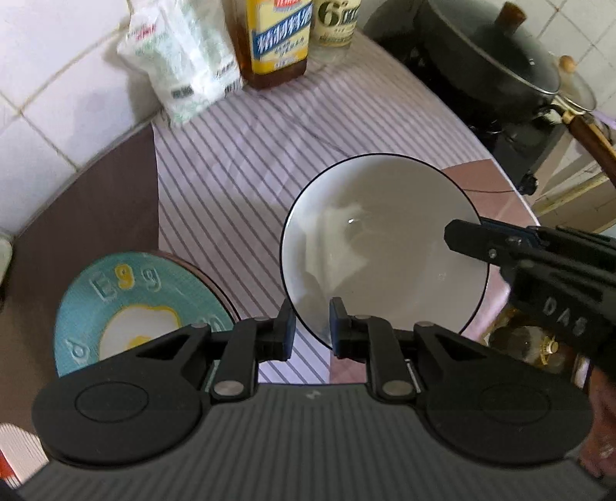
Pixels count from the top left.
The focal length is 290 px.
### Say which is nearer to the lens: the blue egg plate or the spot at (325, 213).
The spot at (325, 213)

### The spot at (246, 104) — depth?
About 29.8 cm

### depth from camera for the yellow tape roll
I don't see a yellow tape roll.

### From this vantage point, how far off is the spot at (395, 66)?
About 33.4 cm

